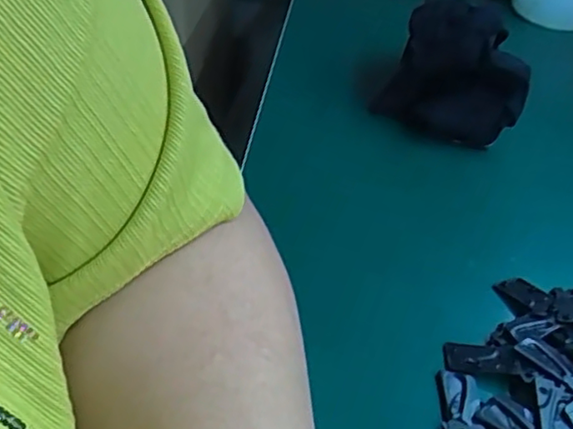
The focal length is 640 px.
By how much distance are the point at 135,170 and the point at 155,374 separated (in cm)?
6.7

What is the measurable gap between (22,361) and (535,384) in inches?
8.74

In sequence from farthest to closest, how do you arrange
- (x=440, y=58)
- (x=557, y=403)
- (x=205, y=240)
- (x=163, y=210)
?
(x=440, y=58) → (x=557, y=403) → (x=205, y=240) → (x=163, y=210)

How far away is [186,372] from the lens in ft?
0.689

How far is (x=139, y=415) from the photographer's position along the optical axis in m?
0.209

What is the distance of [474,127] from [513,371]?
0.659ft

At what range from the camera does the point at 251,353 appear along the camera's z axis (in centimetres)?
21.8

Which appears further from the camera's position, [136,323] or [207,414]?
[136,323]

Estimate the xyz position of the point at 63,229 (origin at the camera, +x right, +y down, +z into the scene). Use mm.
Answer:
(-69, 5, 202)

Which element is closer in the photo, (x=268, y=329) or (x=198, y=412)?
(x=198, y=412)

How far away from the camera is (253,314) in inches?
9.09

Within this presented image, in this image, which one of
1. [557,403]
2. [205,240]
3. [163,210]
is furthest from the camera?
[557,403]

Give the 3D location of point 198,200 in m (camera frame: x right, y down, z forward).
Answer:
(-0.032, -0.005, 0.237)

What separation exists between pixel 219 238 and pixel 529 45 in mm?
446

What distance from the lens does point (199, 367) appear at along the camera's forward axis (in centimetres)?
21.1

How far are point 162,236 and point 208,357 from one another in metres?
0.046

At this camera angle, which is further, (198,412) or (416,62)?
(416,62)

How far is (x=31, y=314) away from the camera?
17.2 centimetres

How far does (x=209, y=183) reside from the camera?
24.3 centimetres

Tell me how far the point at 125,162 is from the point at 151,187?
0.014 m

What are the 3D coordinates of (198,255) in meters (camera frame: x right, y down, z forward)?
(-0.033, 0.015, 0.241)

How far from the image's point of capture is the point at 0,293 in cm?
16.6

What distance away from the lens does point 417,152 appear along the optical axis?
18.08 inches
